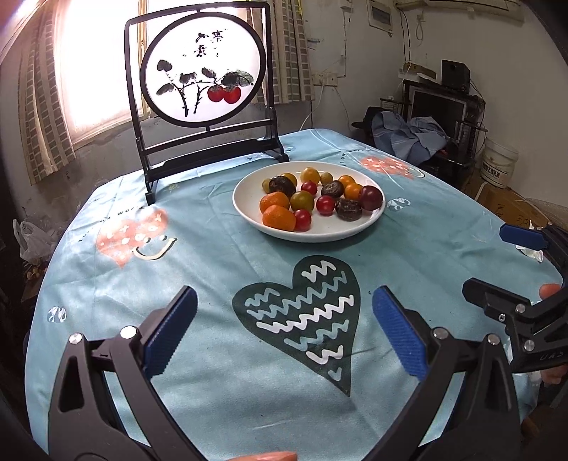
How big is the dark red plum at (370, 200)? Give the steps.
True size ≈ 3.9 cm
Endpoints: (370, 185), (370, 211)
Size in pixels = 211 - 185 = 26 px
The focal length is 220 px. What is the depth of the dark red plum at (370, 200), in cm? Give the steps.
Distance = focal length * true size / size in pixels = 220 * 3.9 / 26 = 33.0 cm
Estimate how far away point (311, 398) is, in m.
0.14
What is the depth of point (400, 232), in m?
0.31
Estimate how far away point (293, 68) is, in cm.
88.4
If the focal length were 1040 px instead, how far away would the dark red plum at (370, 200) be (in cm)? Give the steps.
Distance = focal length * true size / size in pixels = 1040 * 3.9 / 26 = 156.0 cm
